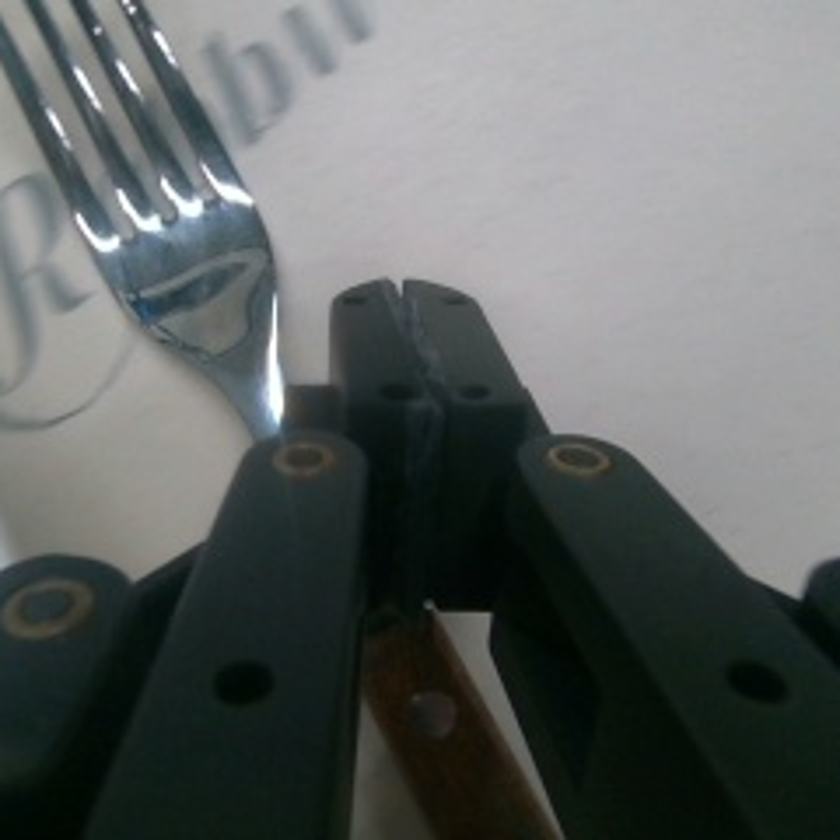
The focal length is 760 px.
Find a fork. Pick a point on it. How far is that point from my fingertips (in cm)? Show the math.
Where the fingertips would meet: at (380, 387), depth ≈ 10.8 cm
Fork: at (173, 239), depth ≈ 11.2 cm
Ahead = object depth − fingertip depth = 11.2 − 10.8 = 0.4 cm
Right of the fingertips ≈ -3.0 cm
Down from the fingertips ≈ -2.2 cm
Straight-line distance = √(ahead² + right² + down²) = √(0.4² + (-3.0)² + (-2.2)²) = 3.7 cm
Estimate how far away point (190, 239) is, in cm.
11.3
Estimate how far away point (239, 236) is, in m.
0.113
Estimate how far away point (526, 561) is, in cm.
8.1
